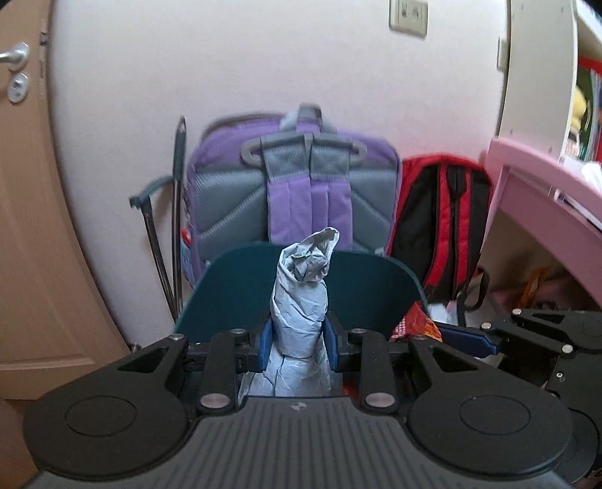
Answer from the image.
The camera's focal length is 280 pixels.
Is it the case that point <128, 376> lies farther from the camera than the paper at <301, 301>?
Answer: no
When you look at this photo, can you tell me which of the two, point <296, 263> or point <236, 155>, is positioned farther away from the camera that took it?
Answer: point <236, 155>
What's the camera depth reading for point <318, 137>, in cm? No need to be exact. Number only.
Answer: 31
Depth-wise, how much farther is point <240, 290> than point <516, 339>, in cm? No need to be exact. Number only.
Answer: 21
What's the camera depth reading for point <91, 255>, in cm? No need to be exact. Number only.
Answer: 57
